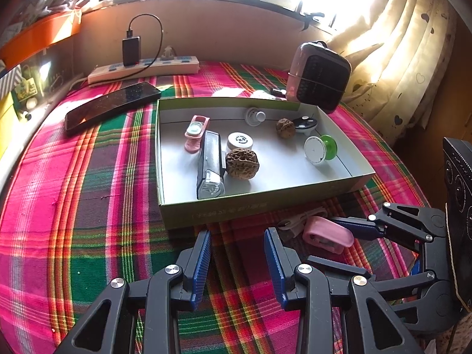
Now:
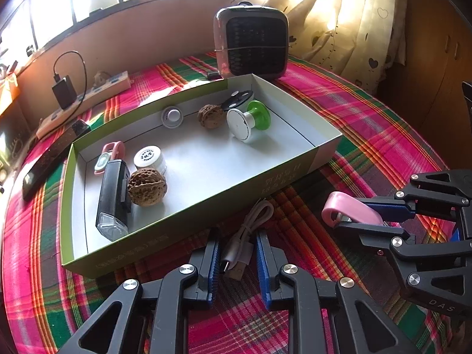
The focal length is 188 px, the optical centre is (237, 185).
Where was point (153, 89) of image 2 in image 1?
[223, 84]
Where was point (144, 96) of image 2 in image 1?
[215, 86]
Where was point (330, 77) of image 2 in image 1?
[364, 125]
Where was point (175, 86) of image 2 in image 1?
[244, 89]
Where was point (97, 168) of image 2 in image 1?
[190, 132]
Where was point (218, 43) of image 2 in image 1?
[294, 69]
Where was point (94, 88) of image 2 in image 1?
[161, 59]
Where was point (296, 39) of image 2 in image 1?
hidden
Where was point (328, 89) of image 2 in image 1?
[361, 135]
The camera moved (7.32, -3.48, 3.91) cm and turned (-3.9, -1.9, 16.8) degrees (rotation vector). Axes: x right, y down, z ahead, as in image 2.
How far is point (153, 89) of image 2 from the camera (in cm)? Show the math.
Match in image 1: (223, 84)
Lens distortion: too large to triangulate
Depth by eye ≈ 28.1 cm
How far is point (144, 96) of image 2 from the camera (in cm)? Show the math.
Match in image 1: (215, 86)
Lens distortion: too large to triangulate
Depth by eye ≈ 26.5 cm
